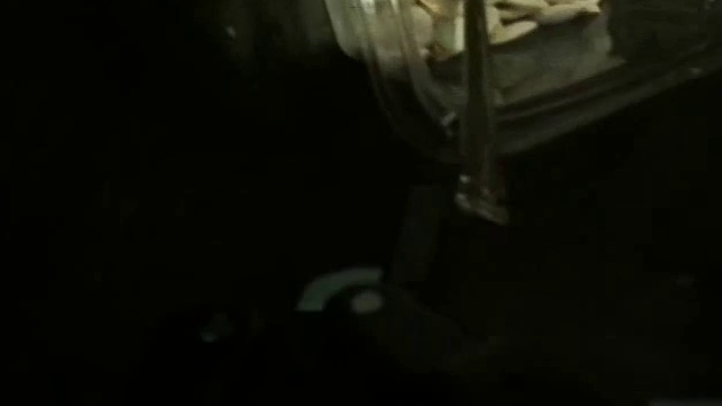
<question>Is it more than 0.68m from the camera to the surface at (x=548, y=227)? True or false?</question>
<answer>False.</answer>
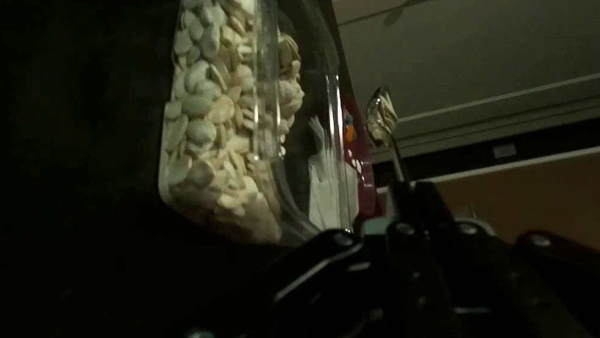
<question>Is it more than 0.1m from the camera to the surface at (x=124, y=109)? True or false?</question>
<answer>True.</answer>
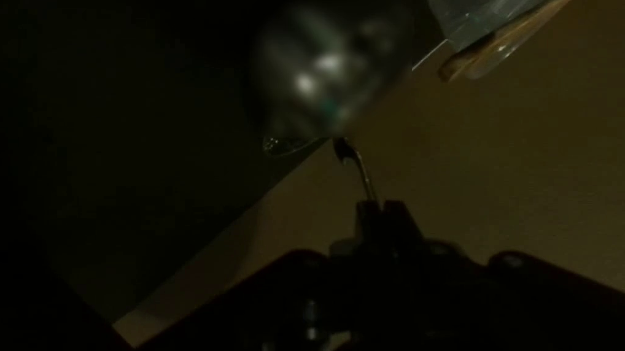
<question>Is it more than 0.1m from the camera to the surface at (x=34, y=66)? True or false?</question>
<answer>True.</answer>
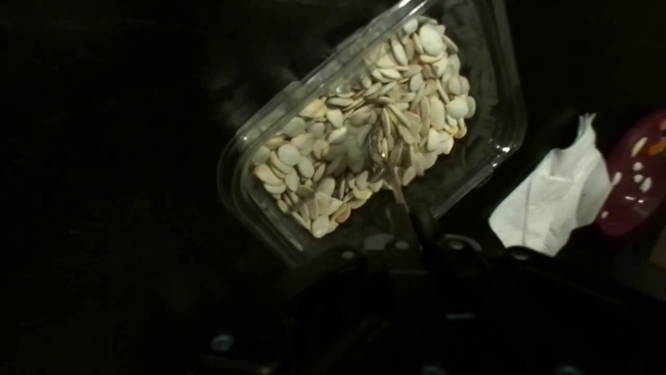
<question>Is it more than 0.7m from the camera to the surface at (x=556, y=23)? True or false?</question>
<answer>False.</answer>
